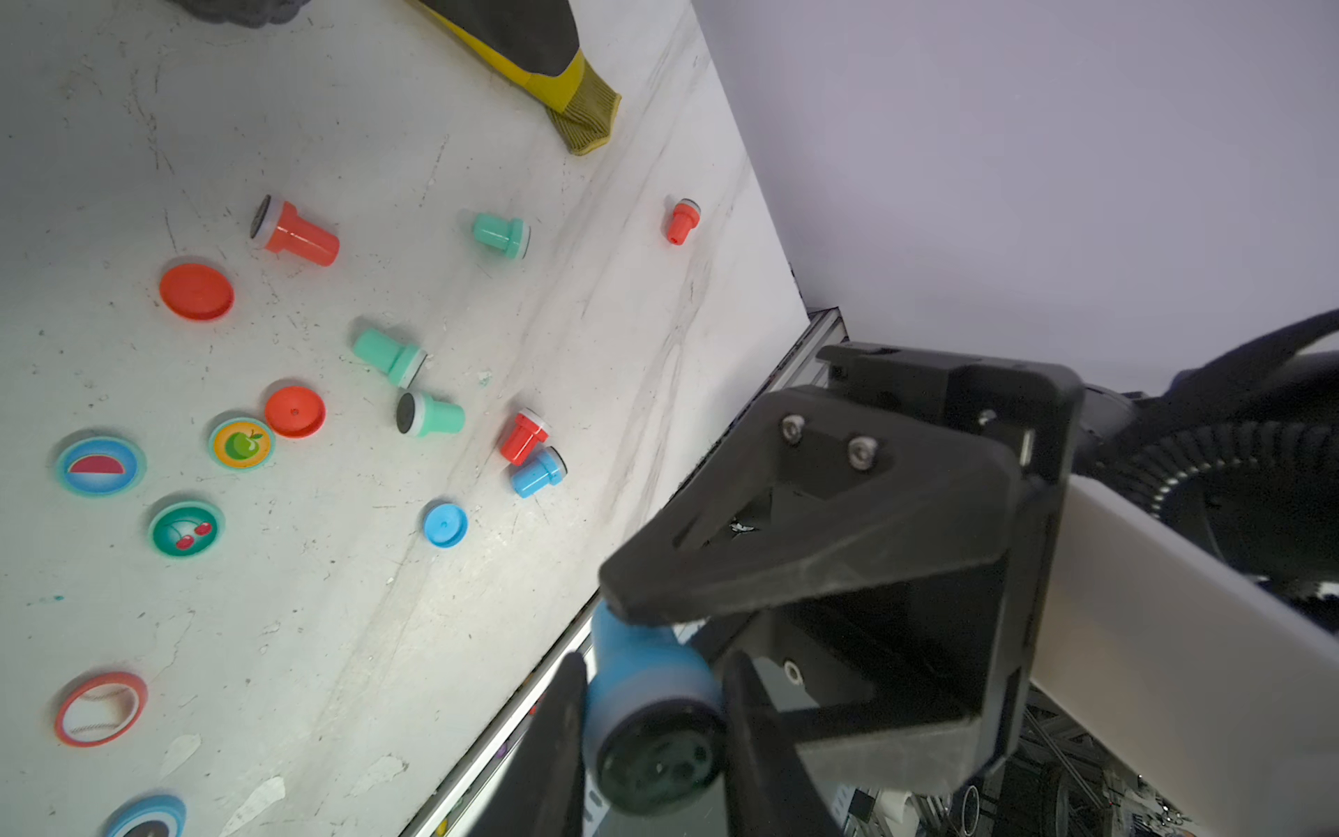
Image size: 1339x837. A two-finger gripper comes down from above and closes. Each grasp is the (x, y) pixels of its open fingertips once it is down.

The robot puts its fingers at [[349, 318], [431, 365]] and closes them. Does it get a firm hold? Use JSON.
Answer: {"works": true}

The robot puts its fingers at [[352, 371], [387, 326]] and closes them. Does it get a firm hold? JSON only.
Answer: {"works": true}

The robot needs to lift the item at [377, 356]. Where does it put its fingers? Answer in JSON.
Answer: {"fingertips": [[364, 394], [402, 325]]}

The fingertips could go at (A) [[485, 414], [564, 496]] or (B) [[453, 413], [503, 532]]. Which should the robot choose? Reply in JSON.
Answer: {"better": "A", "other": "misses"}

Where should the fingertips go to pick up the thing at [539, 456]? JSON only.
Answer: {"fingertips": [[489, 468], [556, 436]]}

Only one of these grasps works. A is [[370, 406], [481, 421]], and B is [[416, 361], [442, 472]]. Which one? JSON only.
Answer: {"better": "A", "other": "blocked"}

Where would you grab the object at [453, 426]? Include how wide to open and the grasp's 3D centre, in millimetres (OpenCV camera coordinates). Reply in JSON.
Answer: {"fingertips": [[428, 454], [432, 379]], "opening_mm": 45, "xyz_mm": [-146, 2, 300]}

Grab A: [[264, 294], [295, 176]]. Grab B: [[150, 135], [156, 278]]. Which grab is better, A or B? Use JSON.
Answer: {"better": "A", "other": "misses"}

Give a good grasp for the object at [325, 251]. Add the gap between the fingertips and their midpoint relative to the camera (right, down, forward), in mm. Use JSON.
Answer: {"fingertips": [[289, 280], [301, 197]], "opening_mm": 44, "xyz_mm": [-199, -90, 258]}

